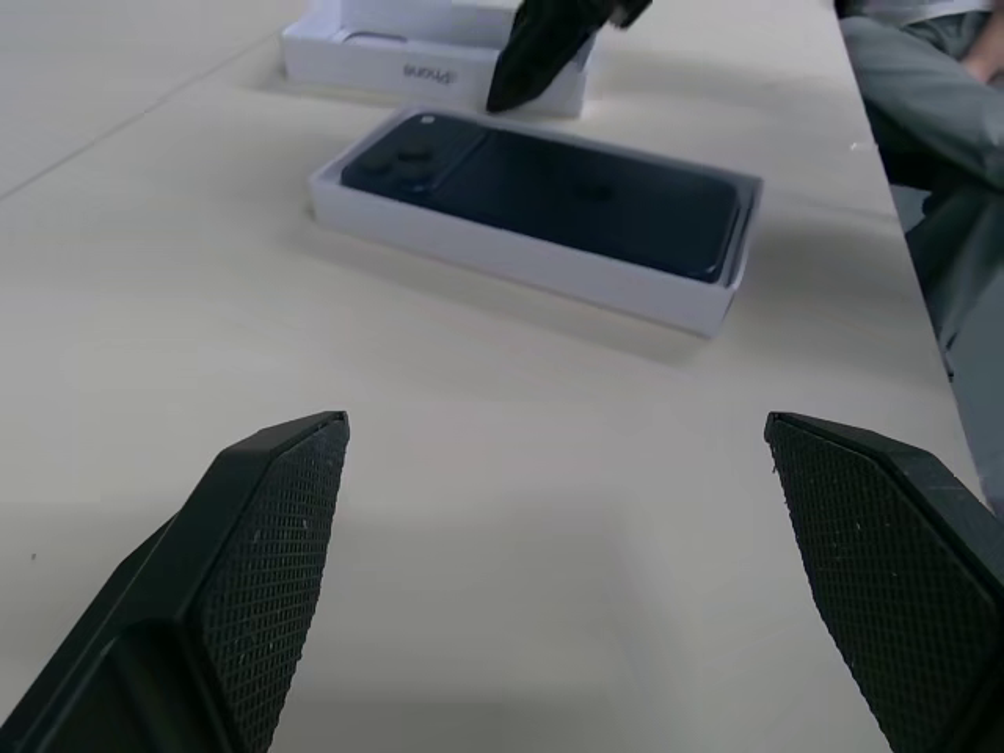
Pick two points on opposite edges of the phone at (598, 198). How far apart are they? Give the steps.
Actual size ≈ 15.6 cm
Edges: (374, 142), (733, 232)
Size in pixels = √((733 − 374)² + (232 − 142)²) = 370 px
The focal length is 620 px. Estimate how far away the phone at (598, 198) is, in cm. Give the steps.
Distance = focal length × actual size / size in pixels = 620 × 15.6 / 370 = 26.1 cm
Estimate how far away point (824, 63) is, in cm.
42.5
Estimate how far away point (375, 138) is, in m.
0.274
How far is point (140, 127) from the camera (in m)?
0.303
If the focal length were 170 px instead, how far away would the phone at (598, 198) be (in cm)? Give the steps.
Distance = focal length × actual size / size in pixels = 170 × 15.6 / 370 = 7.2 cm
